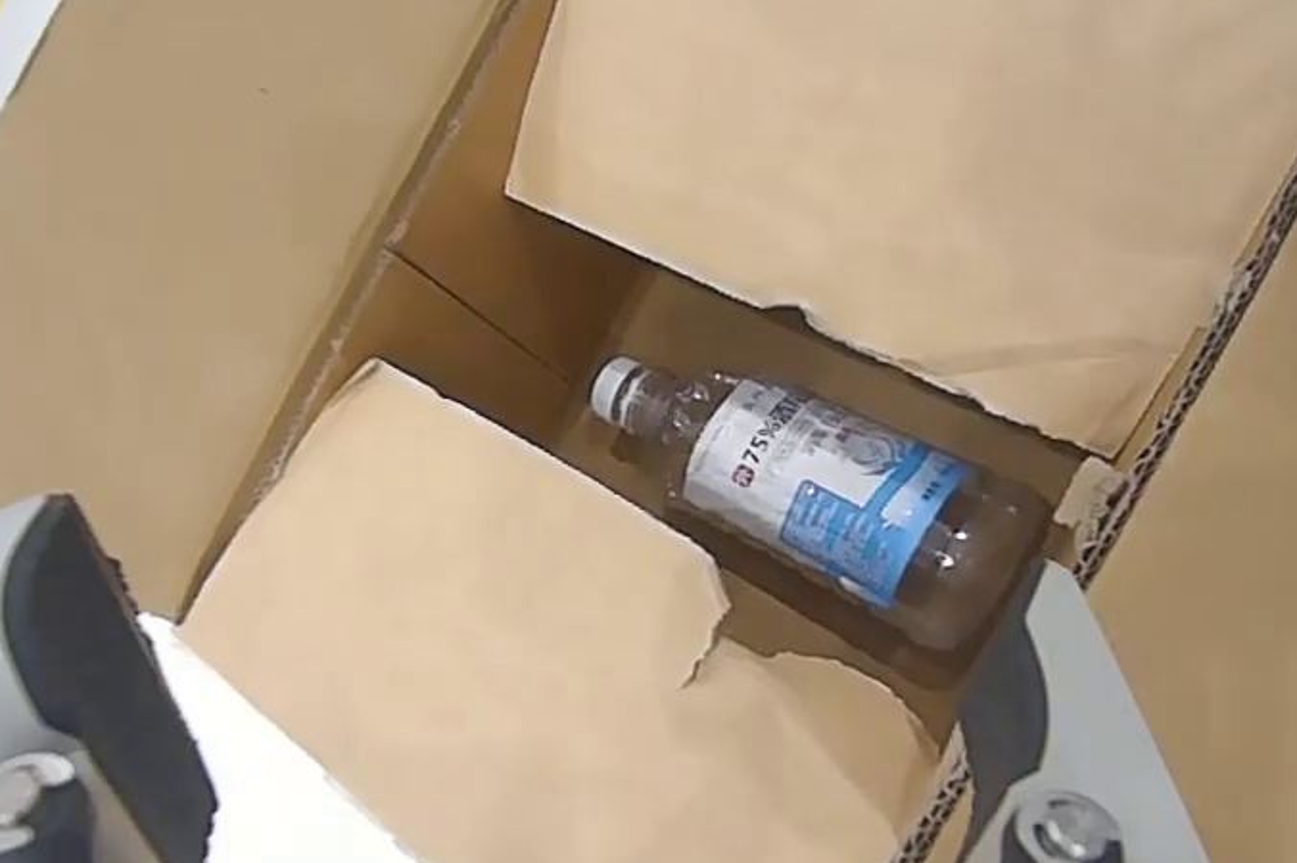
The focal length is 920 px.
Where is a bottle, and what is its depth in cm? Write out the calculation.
Position in the image: (868, 507)
Edges: (773, 550), (843, 411)
Size in the image = sqrt((843 - 773)^2 + (550 - 411)^2) = 156 px
True size: about 5.7 cm
Distance = focal length * true size / size in the image = 920 * 5.7 / 156 = 33.6 cm
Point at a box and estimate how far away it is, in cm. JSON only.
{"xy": [296, 8], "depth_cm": 29.6}
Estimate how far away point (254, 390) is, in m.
0.307
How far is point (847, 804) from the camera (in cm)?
21.9
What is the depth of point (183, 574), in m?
0.312
